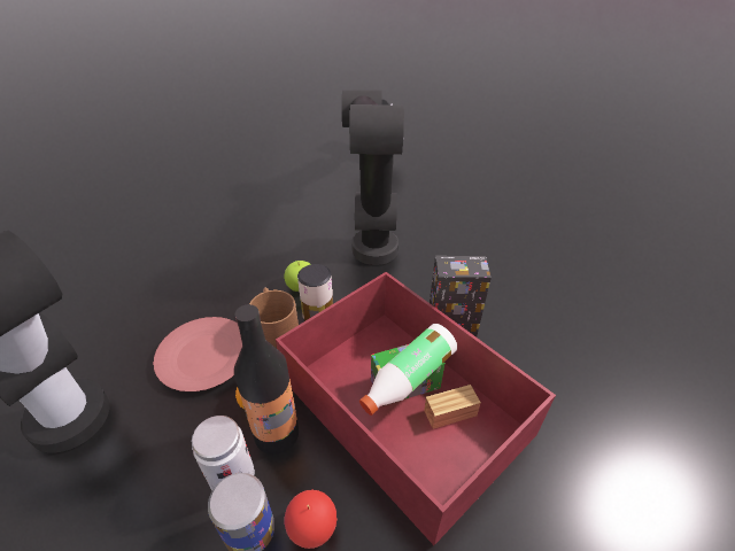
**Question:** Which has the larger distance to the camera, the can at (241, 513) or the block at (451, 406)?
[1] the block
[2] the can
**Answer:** [1] the block

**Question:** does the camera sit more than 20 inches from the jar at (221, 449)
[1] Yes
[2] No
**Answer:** [1] Yes

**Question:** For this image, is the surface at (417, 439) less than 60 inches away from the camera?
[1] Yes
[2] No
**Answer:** [1] Yes

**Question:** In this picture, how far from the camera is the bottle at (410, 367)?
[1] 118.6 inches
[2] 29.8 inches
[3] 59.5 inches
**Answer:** [2] 29.8 inches

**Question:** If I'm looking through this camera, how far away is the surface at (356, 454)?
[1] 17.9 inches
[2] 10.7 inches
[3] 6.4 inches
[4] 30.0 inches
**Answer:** [4] 30.0 inches

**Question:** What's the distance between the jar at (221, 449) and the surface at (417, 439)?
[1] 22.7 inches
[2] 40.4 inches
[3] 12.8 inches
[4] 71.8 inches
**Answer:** [3] 12.8 inches

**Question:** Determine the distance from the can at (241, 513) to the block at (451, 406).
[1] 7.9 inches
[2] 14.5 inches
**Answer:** [2] 14.5 inches

